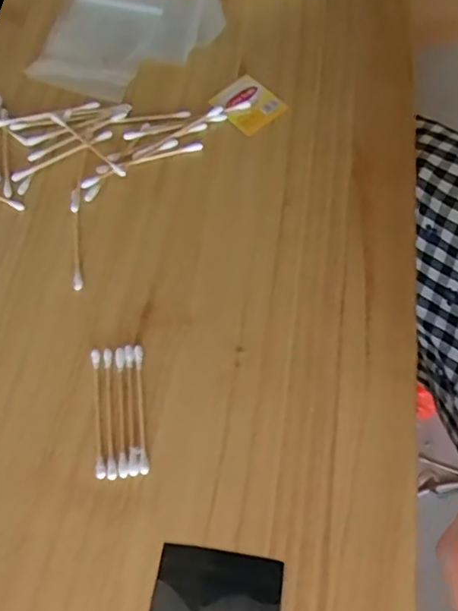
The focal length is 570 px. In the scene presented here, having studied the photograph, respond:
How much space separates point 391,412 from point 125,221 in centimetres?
19.8

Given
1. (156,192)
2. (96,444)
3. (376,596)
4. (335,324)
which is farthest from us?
(156,192)

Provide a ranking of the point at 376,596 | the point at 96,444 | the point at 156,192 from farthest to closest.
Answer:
1. the point at 156,192
2. the point at 96,444
3. the point at 376,596

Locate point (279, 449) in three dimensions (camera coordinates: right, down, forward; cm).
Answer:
(2.6, 7.6, 30.1)

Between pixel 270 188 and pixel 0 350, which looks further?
pixel 270 188

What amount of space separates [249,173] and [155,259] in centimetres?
9.1

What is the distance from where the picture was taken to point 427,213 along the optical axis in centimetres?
39.8

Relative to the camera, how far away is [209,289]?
347mm

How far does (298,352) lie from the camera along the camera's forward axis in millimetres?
328

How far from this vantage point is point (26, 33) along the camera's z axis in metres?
0.432

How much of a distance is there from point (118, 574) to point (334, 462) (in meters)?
0.122

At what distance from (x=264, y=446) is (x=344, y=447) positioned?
0.140ft

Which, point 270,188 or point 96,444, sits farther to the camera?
point 270,188

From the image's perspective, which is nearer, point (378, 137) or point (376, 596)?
point (376, 596)

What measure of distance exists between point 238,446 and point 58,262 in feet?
0.508

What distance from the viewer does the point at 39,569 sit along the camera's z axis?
10.97 inches

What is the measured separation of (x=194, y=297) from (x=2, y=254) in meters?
0.120

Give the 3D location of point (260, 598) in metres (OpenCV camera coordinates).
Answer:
(0.015, 0.141, 0.272)

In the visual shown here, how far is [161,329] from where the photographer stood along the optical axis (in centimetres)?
33.2

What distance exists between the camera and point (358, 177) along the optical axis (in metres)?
0.388

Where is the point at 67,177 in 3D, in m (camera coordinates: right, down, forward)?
(-0.104, -0.083, 0.374)

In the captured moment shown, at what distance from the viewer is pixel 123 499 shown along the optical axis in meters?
0.290

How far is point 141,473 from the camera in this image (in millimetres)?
293
